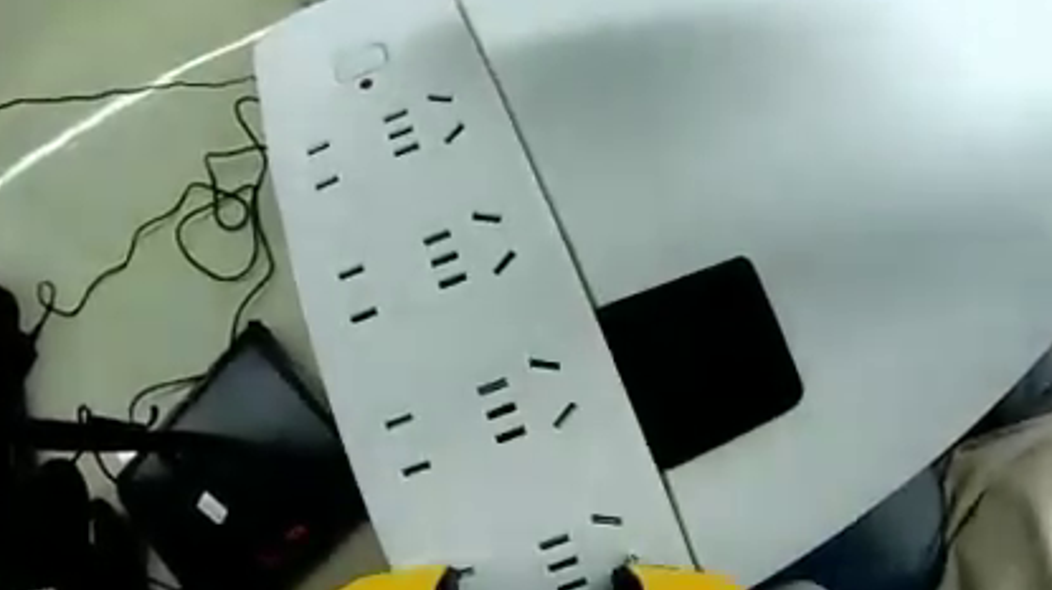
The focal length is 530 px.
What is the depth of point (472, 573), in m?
0.122
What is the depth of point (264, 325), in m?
0.831
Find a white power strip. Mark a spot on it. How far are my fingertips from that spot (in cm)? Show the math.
Where the fingertips would meet: at (517, 526), depth: about 12.4 cm
White power strip: at (487, 429), depth: about 12.9 cm
Ahead = object depth - fingertip depth = 12.9 - 12.4 = 0.5 cm
Right of the fingertips: about -0.7 cm
Down from the fingertips: about -2.4 cm
Total distance = sqrt(ahead^2 + right^2 + down^2) = sqrt(0.5^2 + (-0.7)^2 + (-2.4)^2) = 2.5 cm
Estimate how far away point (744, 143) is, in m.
0.168
